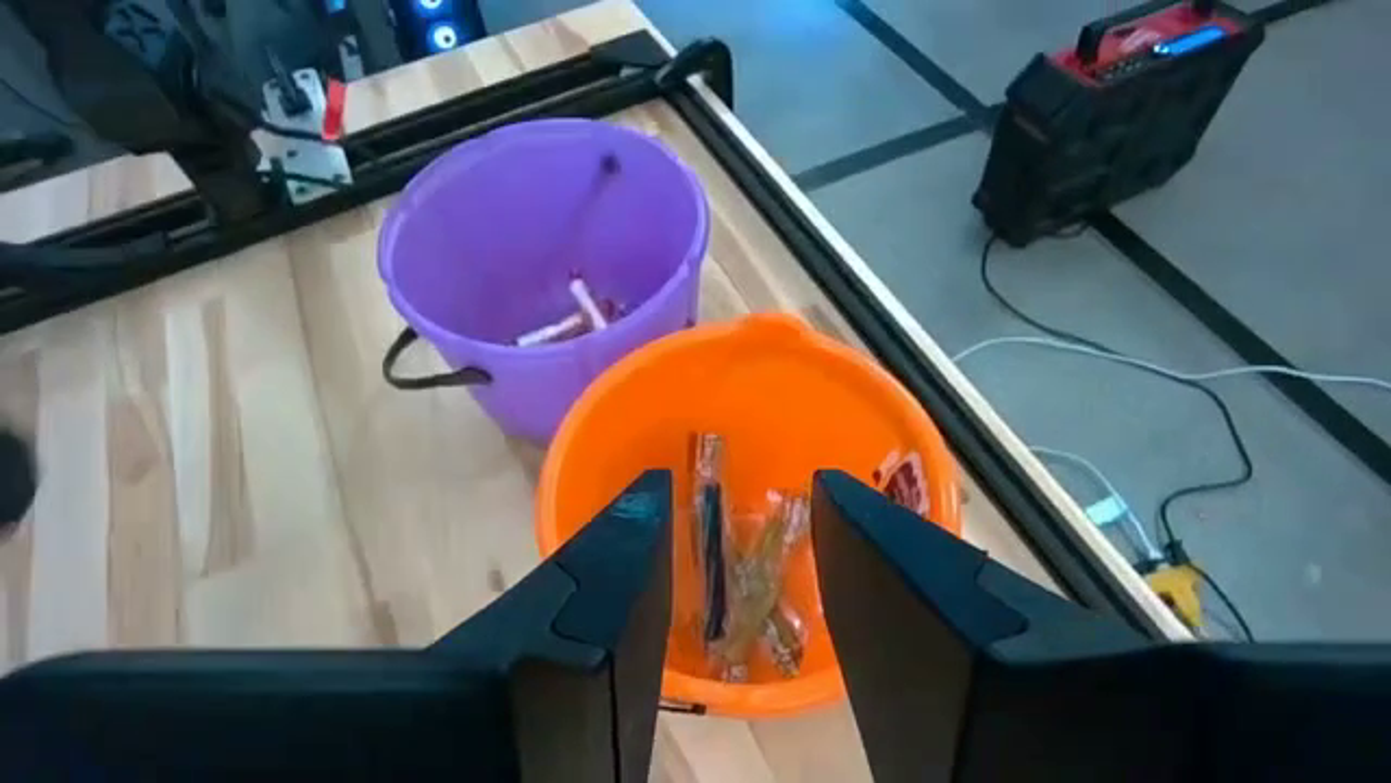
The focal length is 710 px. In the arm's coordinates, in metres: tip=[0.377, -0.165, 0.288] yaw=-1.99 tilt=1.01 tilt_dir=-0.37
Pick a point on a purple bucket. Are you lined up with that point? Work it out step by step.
Purple bucket: at (557, 199)
Going straight down, the gripper lands at: (761, 724)
Error right in the picture ~ -0.114 m
Error up in the picture ~ 0.322 m
Picture right, in the arm's axes = (cos(yaw), sin(yaw)) = (cos(-1.99), sin(-1.99)) = (-0.407, -0.913)
Picture up, in the arm's axes = (-sin(yaw), cos(yaw)) = (0.913, -0.407)
Move = error right * picture right + error up * picture up = -0.114 * (-0.407, -0.913) + 0.322 * (0.913, -0.407) = (0.340, -0.027) m
Target = tip + move = (0.377, -0.165) + (0.340, -0.027) = (0.717, -0.192) m
Length of the move = sqrt(0.340**2 + (-0.027)**2) = 0.341 m
Lined up (within 0.02 m)? 0.341 >= 0.02, so no
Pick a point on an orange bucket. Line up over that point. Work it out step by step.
Orange bucket: at (755, 381)
Going straight down, the gripper lands at: (761, 724)
Error right in the picture ~ 0.005 m
Error up in the picture ~ 0.158 m
Picture right, in the arm's axes = (cos(yaw), sin(yaw)) = (cos(-1.99), sin(-1.99)) = (-0.407, -0.913)
Picture up, in the arm's axes = (-sin(yaw), cos(yaw)) = (0.913, -0.407)
Move = error right * picture right + error up * picture up = 0.005 * (-0.407, -0.913) + 0.158 * (0.913, -0.407) = (0.142, -0.069) m
Target = tip + move = (0.377, -0.165) + (0.142, -0.069) = (0.519, -0.234) m
Length of the move = sqrt(0.142**2 + (-0.069)**2) = 0.158 m
Lined up to begin with (within 0.02 m)? 0.158 >= 0.02, so no
